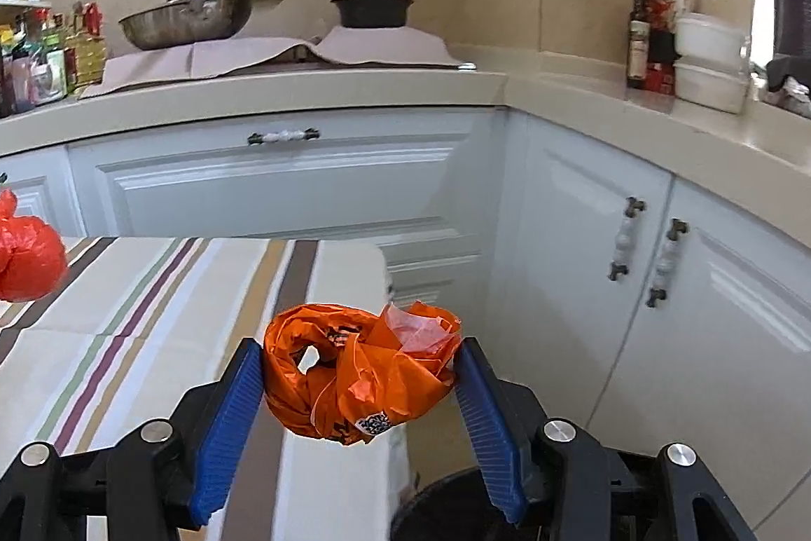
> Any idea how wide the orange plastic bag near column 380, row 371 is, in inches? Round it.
2
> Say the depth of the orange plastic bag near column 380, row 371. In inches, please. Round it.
4
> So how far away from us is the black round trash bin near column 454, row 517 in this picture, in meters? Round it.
0.40
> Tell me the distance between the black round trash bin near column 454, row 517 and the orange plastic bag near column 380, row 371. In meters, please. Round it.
0.41
